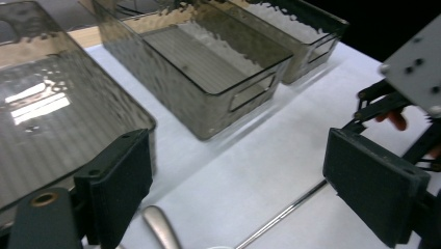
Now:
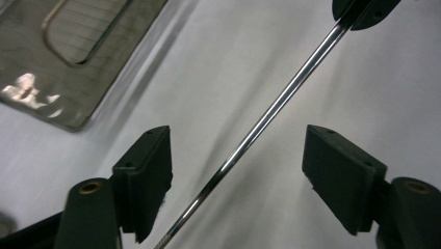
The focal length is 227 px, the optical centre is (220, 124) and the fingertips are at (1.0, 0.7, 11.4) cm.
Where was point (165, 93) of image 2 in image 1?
[253, 144]
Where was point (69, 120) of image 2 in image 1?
[200, 133]
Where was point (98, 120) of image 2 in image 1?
[214, 140]
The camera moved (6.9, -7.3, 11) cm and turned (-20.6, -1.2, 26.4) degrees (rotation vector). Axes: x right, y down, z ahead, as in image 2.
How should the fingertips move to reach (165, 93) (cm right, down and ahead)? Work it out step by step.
In image 1: (253, 144)
Lens distortion: small
Corrected for the turn = (253, 144) rotated by (20.6, 1.2, -26.4) degrees = (246, 45)
Disparity in x = 246 − 165 = 81 px
Pixels from centre = 246 − 220 = 26 px
Depth = (focal length × move right − pixels from centre × move ahead) / disparity = (227 × 6.9 − 26 × 11) / 81 = (1566.3 − 286) / 81 = 1280.3 / 81 = 15.8 cm
Right of the camera = (x − centre x) × depth / focal length = (165 − 220) × 15.8 / 227 = -3.8 cm
Down from the camera = (y − centre y) × depth / focal length = (93 − 124) × 15.8 / 227 = -2.2 cm
Offset = (right, down, depth) − fingertips = (-3.8, -2.2, 15.8) − (1.0, 0.7, 11.4) = (-4.8, -2.9, 4.4) cm
Between the fingers? no
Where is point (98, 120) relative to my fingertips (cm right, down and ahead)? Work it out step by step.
In image 1: (214, 140)
Lens distortion: small
Corrected for the turn = (214, 140) rotated by (20.6, 1.2, -26.4) degrees = (207, 59)
Disparity in x = 207 − 98 = 109 px
Pixels from centre = 207 − 220 = -13 px
Depth = (focal length × move right − pixels from centre × move ahead) / disparity = (227 × 6.9 − (-13) × 11) / 109 = (1566.3 − (-143)) / 109 = 1709.3 / 109 = 15.7 cm
Right of the camera = (x − centre x) × depth / focal length = (98 − 220) × 15.7 / 227 = -8.4 cm
Down from the camera = (y − centre y) × depth / focal length = (120 − 124) × 15.7 / 227 = -0.3 cm
Offset = (right, down, depth) − fingertips = (-8.4, -0.3, 15.7) − (1.0, 0.7, 11.4) = (-9.4, -1.0, 4.3) cm
Between the fingers? no
